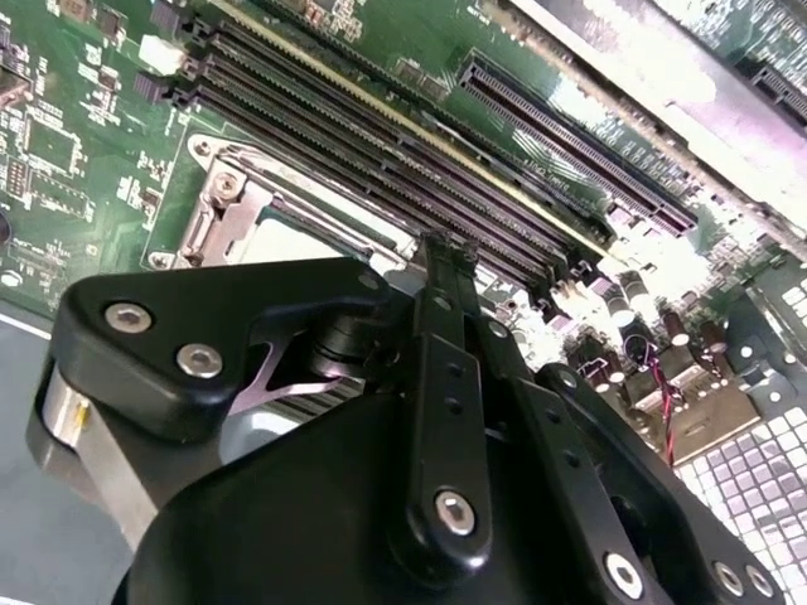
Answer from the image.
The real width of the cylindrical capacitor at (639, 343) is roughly 1 centimetre.
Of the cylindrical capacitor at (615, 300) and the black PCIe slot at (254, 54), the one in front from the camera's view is the black PCIe slot.
